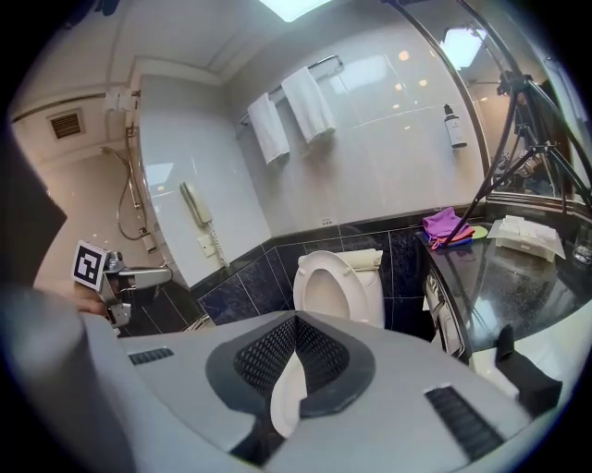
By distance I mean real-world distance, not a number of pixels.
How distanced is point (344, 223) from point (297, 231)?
28.0 centimetres

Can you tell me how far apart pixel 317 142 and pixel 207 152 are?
570 millimetres

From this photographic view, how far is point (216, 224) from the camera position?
62.9cm

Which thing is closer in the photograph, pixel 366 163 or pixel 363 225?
pixel 366 163

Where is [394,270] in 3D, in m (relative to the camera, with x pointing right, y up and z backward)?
(0.488, -0.145, -0.611)

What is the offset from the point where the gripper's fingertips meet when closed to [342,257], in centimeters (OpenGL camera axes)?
(23.0, -2.5, -55.6)

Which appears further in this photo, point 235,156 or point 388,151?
point 235,156

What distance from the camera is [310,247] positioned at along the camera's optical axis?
2.658 ft

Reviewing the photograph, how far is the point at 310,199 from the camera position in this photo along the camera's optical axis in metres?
0.69

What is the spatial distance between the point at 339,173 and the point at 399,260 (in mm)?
503

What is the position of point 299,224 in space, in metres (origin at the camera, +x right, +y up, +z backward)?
(0.012, 0.093, -0.789)

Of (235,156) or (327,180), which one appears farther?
(235,156)

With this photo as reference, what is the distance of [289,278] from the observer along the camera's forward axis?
3.333 ft

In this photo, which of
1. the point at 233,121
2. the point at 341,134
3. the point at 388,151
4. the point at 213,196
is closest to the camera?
the point at 388,151

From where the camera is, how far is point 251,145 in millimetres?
725

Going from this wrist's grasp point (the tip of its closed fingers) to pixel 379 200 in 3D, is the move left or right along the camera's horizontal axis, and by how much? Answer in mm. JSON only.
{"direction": "right", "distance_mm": 361}

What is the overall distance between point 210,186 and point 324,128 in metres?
0.58

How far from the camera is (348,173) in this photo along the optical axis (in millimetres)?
555

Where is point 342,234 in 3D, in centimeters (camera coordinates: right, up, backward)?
(22.9, 3.6, -68.1)

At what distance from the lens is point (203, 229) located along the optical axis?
57.2cm

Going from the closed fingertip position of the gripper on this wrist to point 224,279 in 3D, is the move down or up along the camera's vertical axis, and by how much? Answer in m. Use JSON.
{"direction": "down", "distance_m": 0.134}

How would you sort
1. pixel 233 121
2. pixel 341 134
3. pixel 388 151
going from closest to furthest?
pixel 388 151, pixel 341 134, pixel 233 121

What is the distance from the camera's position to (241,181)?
773 millimetres

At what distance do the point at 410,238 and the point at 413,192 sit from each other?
202mm

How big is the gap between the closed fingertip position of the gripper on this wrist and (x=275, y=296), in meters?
0.86

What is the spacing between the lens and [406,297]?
62.1cm

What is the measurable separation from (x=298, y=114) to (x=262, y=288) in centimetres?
92.5
